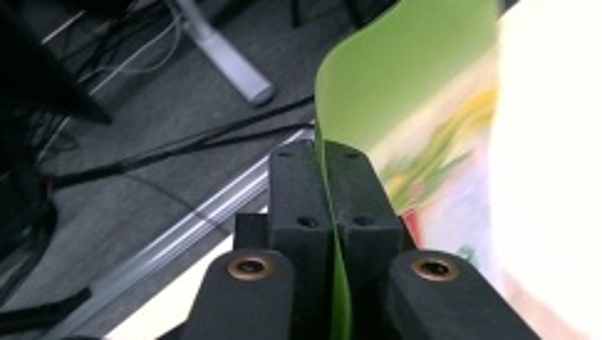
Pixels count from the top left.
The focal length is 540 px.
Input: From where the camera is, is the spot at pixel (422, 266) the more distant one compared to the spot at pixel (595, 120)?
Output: nope
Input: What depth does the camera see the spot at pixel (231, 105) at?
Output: about 1.47 m
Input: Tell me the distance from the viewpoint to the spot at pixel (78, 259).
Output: about 1.33 m
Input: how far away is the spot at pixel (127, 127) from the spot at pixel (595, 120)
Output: about 1.43 m
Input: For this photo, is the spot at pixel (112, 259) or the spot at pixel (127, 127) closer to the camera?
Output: the spot at pixel (112, 259)
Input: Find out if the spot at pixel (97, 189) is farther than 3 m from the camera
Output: nope
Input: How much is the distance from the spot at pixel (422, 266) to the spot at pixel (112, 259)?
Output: about 1.32 m
